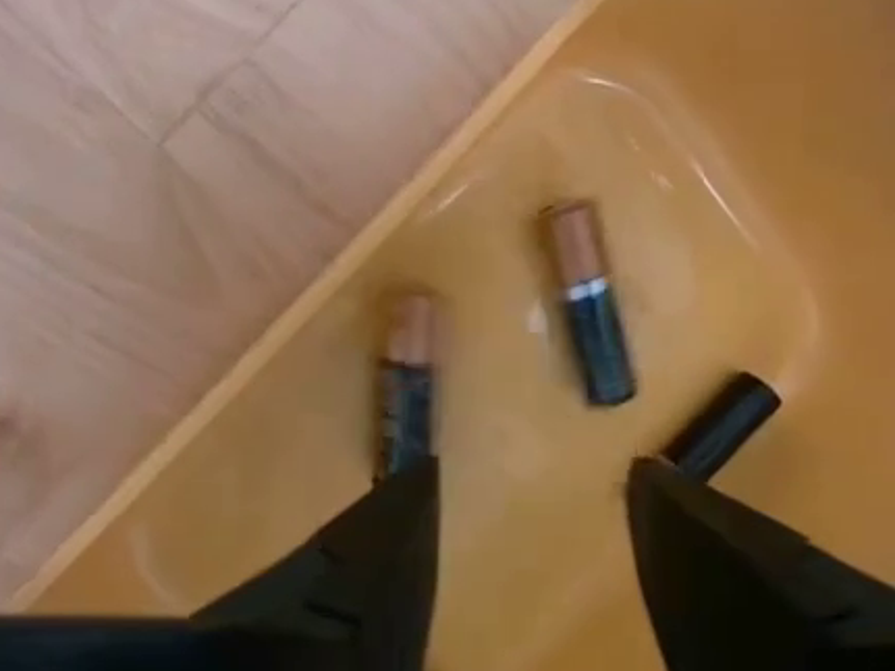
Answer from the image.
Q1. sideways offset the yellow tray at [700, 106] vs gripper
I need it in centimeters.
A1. Right 4.2 centimeters

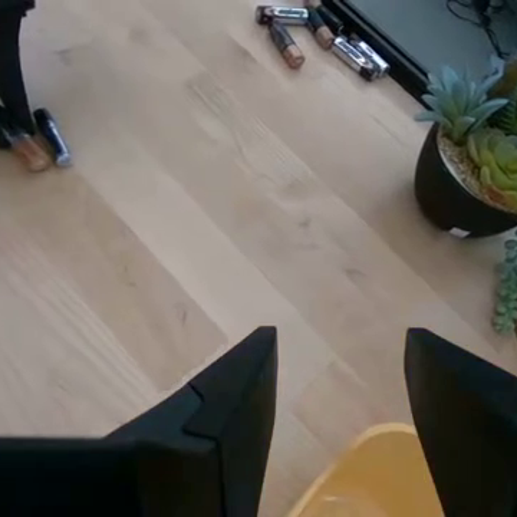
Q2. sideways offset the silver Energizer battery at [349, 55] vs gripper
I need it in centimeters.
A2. Right 3.5 centimeters

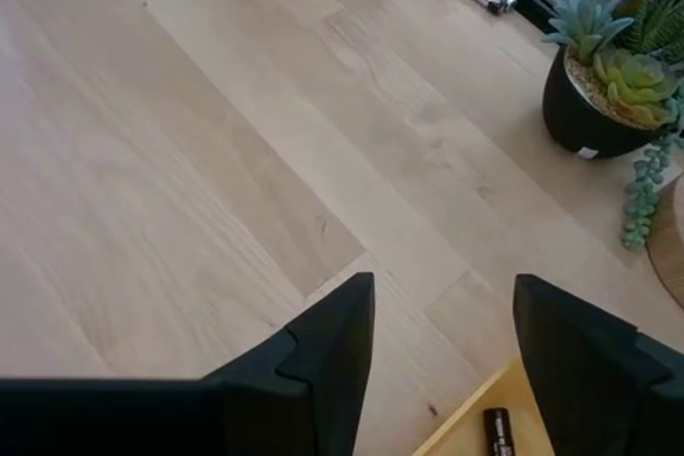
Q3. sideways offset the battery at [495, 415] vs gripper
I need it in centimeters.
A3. Right 3.7 centimeters

